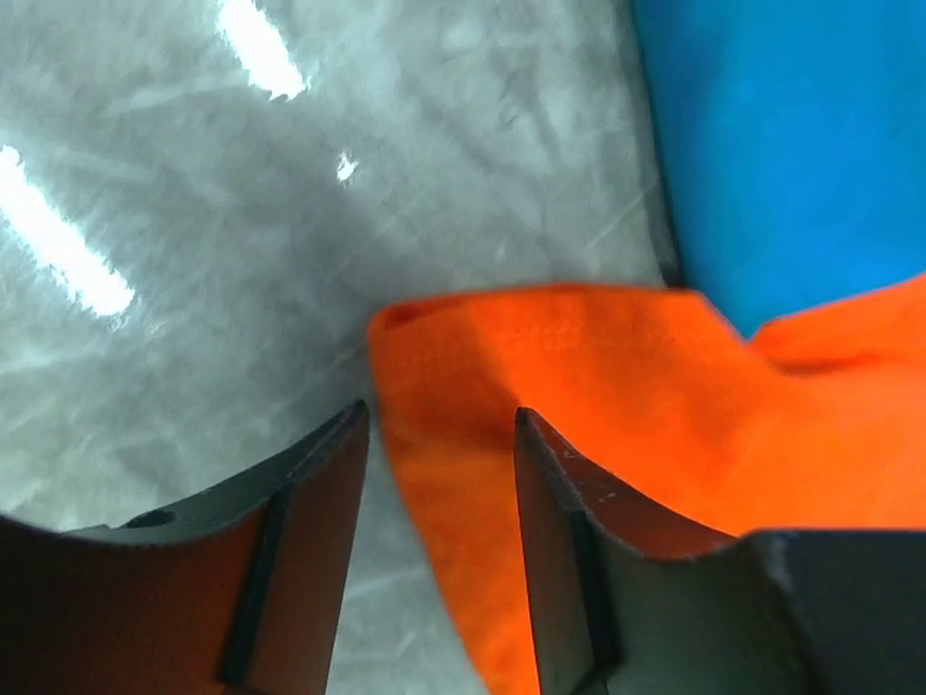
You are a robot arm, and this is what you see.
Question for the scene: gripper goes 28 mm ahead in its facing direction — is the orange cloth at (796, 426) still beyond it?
no
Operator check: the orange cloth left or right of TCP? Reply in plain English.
The answer is right.
